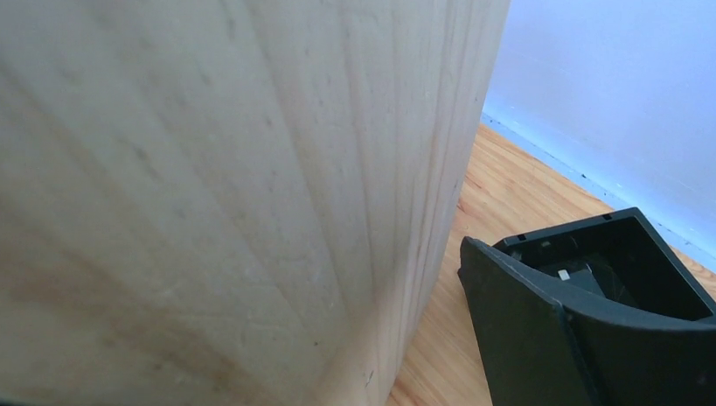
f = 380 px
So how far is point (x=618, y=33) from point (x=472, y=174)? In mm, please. 216 millimetres.
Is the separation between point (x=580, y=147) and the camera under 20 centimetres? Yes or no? No.
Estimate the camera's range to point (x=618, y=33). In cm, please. 38.1 centimetres.
